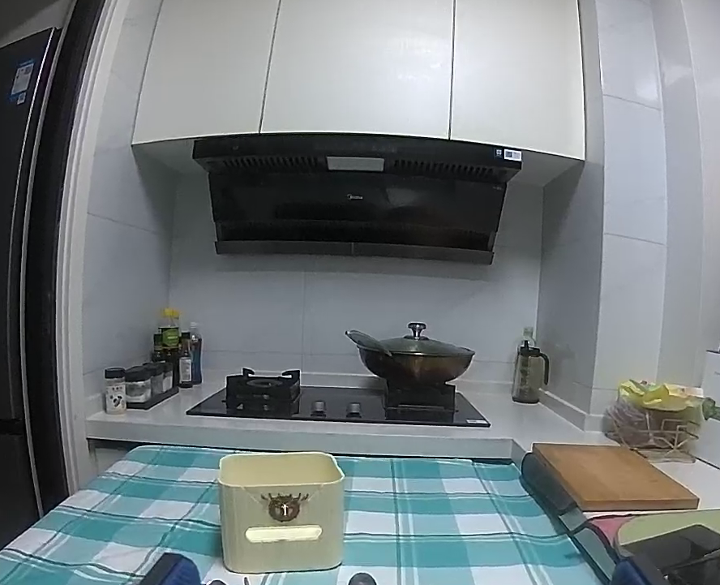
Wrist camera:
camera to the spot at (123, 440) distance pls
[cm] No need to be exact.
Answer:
about 106 cm
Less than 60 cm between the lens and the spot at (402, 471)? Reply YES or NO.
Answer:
NO
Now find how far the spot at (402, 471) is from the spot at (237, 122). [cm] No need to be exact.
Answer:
about 99 cm
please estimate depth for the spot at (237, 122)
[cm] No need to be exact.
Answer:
about 128 cm
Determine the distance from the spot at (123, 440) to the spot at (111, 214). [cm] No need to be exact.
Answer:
about 59 cm
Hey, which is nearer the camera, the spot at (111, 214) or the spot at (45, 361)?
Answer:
the spot at (45, 361)
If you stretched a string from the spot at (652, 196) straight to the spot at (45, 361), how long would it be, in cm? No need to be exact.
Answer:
about 154 cm
